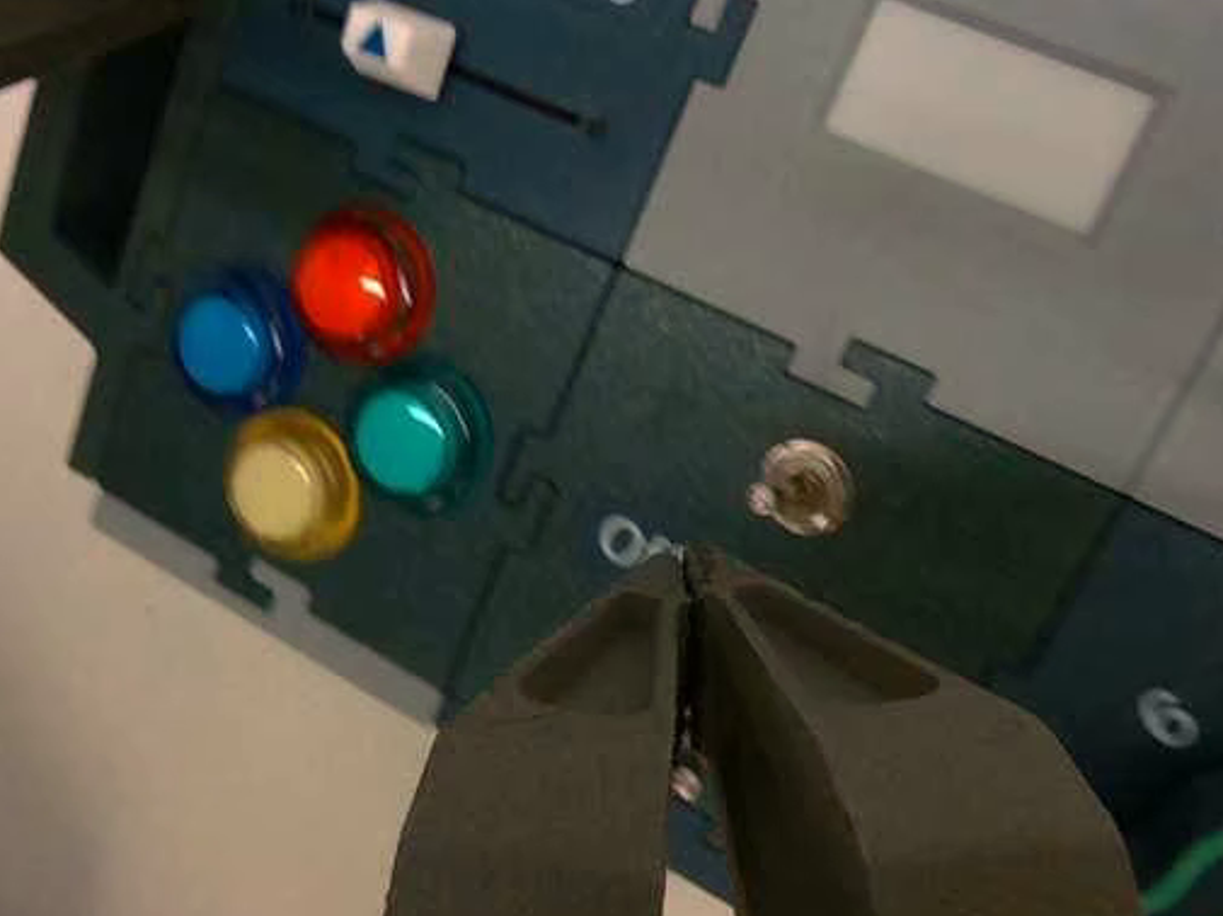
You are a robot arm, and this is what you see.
Hey, how wide's the top switch at <800, 485> in cm? No need to be exact.
~2 cm
What distance separates the top switch at <800, 485> from the camera in cm? No need to be exact.
~20 cm
